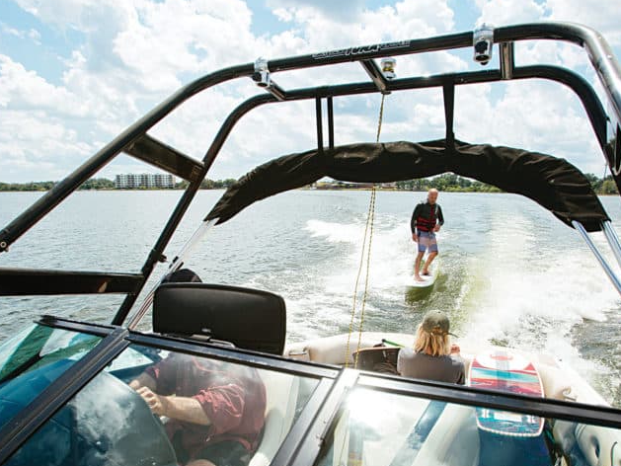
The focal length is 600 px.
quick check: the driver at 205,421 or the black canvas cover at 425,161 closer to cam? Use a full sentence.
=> Out of the driver at 205,421 and the black canvas cover at 425,161, closest to the camera is the driver.
